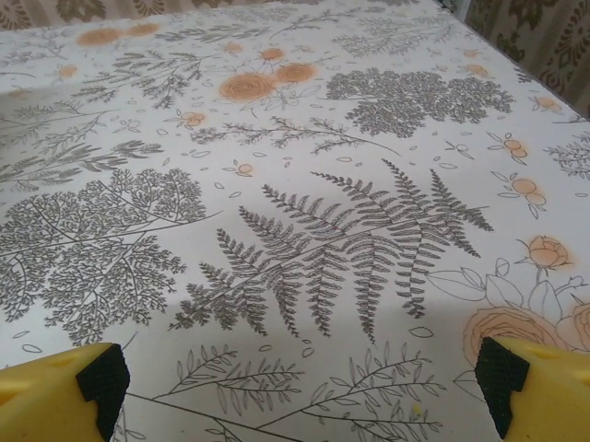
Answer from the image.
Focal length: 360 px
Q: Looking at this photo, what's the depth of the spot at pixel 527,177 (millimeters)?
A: Maybe 201 mm.
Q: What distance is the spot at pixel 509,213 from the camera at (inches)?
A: About 7.3 in.
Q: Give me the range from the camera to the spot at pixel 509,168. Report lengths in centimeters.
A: I'd say 20.6 cm.
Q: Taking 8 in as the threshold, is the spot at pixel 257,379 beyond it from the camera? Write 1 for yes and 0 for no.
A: 0
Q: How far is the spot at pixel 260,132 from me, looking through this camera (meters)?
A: The spot at pixel 260,132 sits about 0.235 m away.
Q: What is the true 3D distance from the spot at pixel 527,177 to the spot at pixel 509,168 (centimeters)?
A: Around 1.1 cm.
